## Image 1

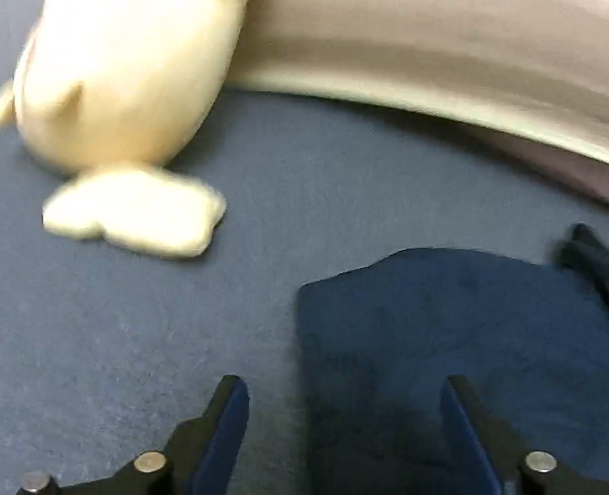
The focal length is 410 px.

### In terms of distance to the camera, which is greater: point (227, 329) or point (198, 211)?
Point (198, 211).

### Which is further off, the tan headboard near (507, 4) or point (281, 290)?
the tan headboard near (507, 4)

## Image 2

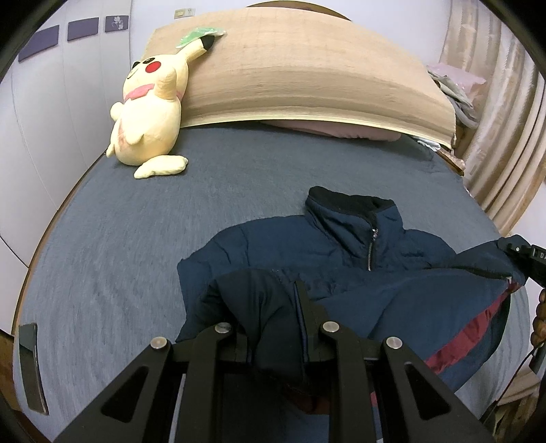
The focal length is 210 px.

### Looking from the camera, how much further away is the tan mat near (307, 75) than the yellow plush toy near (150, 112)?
Roughly 10.4 centimetres farther from the camera.

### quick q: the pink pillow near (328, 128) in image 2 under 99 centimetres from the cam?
yes

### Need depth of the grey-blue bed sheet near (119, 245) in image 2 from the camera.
That's 24.8 centimetres.

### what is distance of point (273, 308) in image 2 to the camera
Approximately 8.7 centimetres.

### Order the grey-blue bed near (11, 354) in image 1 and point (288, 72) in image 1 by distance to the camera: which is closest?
The grey-blue bed near (11, 354) in image 1 is closest.

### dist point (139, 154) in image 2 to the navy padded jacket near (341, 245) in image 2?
Estimated: 40.9 centimetres.

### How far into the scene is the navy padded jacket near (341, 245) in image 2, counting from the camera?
Maybe 27.9 centimetres.

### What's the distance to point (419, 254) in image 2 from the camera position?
About 28.8 centimetres from the camera.

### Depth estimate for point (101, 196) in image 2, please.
Close to 30.8 centimetres.

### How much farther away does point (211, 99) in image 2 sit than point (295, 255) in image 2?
My estimate is 18.2 centimetres.

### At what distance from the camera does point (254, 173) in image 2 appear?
Somewhere near 39.2 centimetres.

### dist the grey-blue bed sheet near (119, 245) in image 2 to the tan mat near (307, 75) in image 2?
Around 54.3 centimetres, point to point.

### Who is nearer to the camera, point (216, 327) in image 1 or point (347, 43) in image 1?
I'd say point (216, 327) in image 1.

